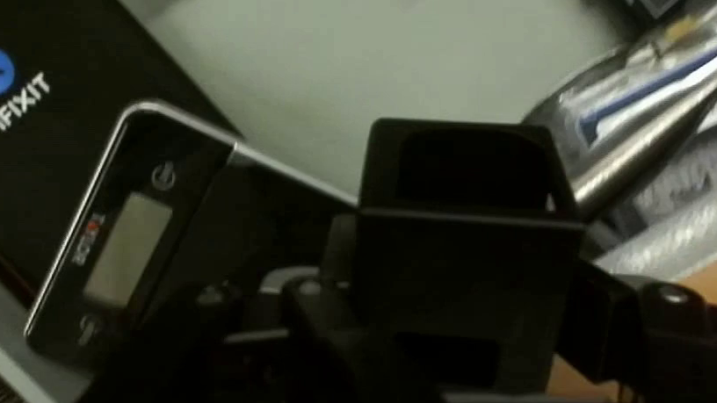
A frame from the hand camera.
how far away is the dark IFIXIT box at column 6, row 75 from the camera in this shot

11.2 inches

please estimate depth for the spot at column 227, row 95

12.7 inches

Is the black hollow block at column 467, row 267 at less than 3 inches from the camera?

No

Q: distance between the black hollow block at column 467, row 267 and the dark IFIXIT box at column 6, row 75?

9.7 inches

